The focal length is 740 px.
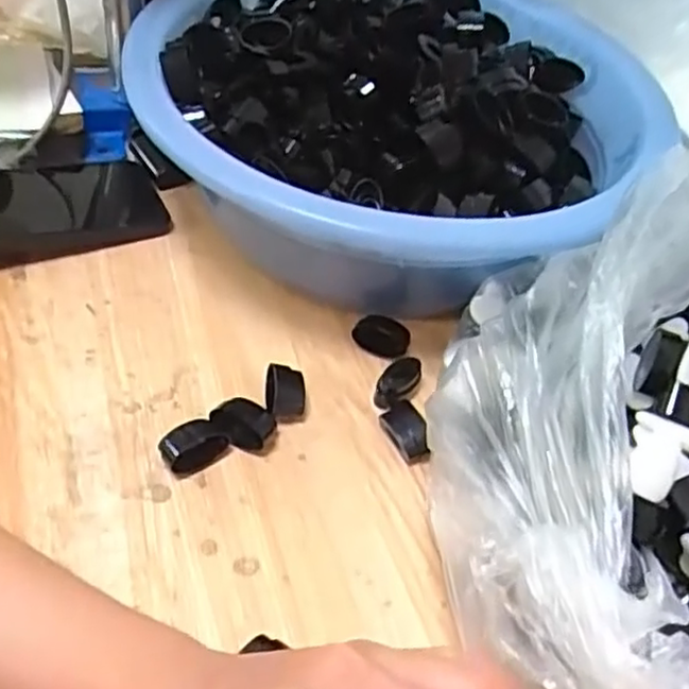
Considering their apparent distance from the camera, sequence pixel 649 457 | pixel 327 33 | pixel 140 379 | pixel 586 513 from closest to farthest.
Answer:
pixel 586 513 < pixel 649 457 < pixel 140 379 < pixel 327 33

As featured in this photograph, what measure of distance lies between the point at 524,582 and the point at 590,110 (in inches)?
16.98

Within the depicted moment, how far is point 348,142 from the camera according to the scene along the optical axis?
0.52 metres

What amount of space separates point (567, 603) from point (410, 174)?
323 millimetres

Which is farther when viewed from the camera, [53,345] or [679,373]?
[53,345]

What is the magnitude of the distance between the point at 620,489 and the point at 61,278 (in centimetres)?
35.8

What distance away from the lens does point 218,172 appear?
383 mm

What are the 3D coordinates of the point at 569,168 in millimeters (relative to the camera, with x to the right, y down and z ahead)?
(150, -118, 499)

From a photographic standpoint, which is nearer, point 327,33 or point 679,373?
point 679,373

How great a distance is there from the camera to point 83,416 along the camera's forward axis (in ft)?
1.29

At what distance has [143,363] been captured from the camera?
430 millimetres

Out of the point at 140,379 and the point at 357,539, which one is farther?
the point at 140,379

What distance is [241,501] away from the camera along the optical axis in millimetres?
374

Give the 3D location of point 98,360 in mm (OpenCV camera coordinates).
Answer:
(-145, 9, 427)

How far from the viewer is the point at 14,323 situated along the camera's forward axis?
0.43 m

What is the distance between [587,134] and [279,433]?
0.34 metres

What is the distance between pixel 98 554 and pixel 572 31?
1.698 ft

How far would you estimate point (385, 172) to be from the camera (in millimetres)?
494

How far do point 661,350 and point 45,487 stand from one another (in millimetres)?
325

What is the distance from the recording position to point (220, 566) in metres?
0.35

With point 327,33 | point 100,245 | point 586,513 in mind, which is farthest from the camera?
point 327,33

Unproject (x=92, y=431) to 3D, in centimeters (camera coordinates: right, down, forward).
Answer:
(-13.6, 4.7, 39.1)

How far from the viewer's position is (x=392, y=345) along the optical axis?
46.0 centimetres
